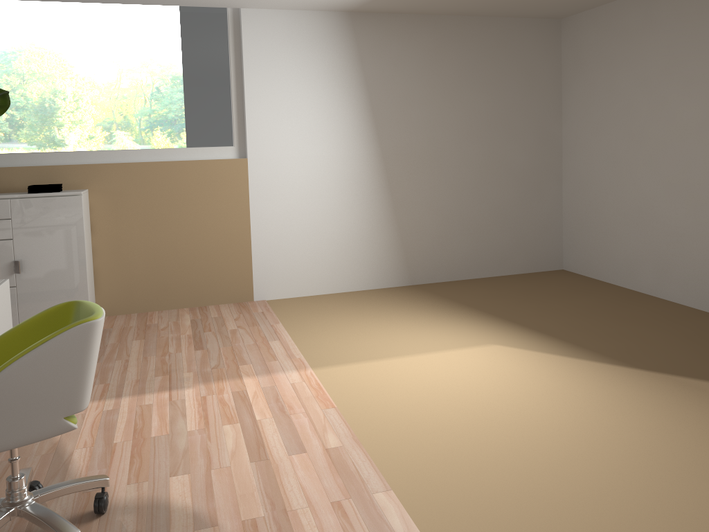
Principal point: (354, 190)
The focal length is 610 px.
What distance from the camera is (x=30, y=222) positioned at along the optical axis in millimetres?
4649

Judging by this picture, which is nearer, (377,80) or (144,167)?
(144,167)

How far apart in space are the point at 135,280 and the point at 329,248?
174cm

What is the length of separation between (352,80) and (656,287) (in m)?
3.27

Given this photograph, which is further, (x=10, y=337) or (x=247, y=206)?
(x=247, y=206)

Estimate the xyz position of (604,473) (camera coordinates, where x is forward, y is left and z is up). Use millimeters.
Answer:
(2517, -1034, -1168)

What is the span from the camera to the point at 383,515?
2.28 meters

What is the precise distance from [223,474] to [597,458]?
1.61 metres

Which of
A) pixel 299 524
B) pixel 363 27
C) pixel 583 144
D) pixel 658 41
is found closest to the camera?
pixel 299 524

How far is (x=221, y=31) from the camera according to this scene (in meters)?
5.45

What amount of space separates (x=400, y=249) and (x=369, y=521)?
3.79 m

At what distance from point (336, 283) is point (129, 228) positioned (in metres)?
1.94

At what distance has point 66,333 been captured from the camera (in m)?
2.10

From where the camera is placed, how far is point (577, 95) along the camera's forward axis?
6.14m

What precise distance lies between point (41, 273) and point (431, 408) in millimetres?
3223

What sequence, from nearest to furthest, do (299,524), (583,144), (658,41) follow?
(299,524), (658,41), (583,144)

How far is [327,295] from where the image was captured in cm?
572

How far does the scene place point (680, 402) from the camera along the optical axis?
3173 mm

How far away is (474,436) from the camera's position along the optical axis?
113 inches

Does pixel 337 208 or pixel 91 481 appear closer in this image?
pixel 91 481

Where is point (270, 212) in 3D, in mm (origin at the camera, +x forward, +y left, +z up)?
(5561, 768, -198)

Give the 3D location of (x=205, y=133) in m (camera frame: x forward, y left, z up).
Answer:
(5.46, 1.33, 0.51)

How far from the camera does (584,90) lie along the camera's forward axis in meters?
6.05
